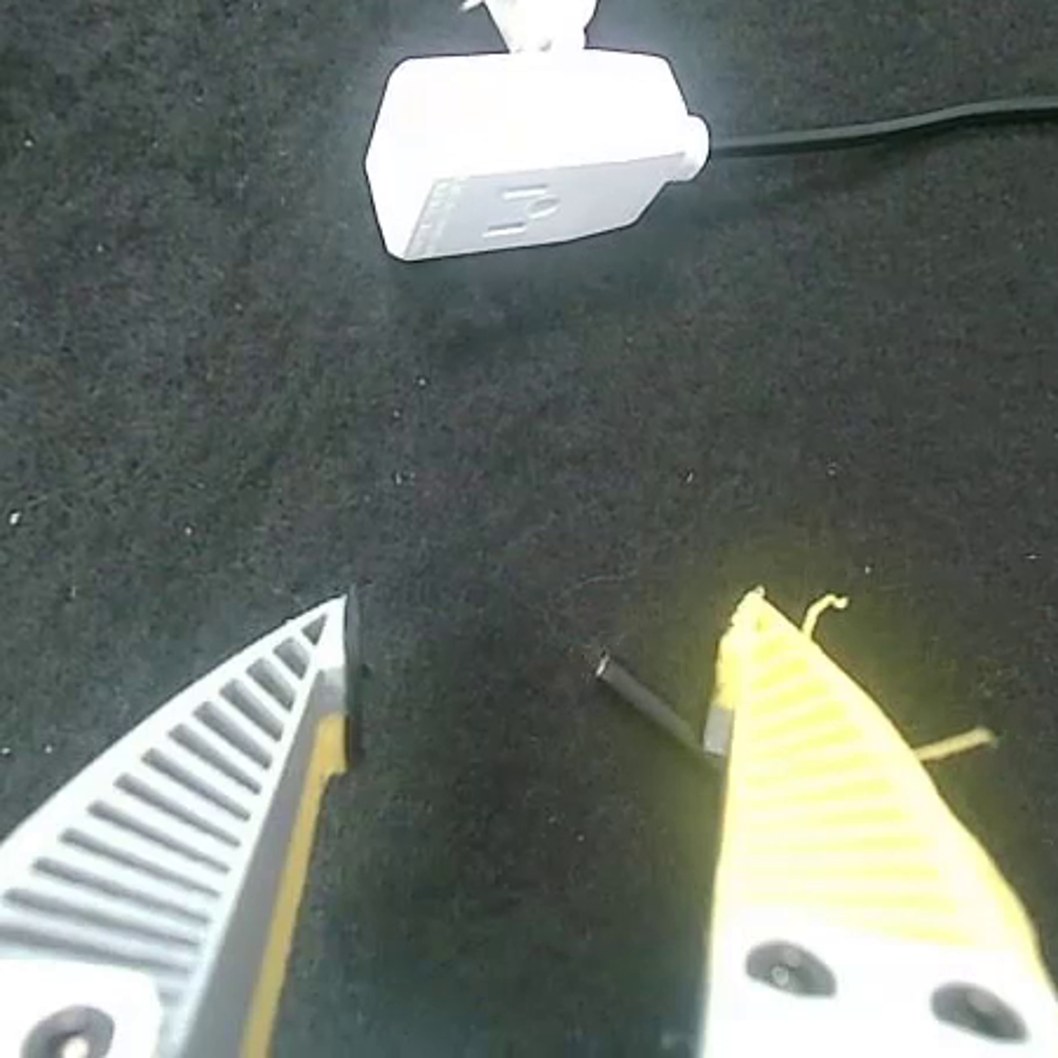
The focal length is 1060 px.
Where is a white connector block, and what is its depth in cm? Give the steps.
Location: (500, 148)
Endpoints: (366, 165), (706, 124)
Span in the image = sqrt((706 - 366)^2 + (165 - 124)^2) = 342 px
Actual span ≈ 5.9 cm
Distance = focal length * actual span / span in the image = 1060 * 5.9 / 342 = 18.3 cm
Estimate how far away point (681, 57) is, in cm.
22.2
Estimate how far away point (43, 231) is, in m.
0.19
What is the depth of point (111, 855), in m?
0.09
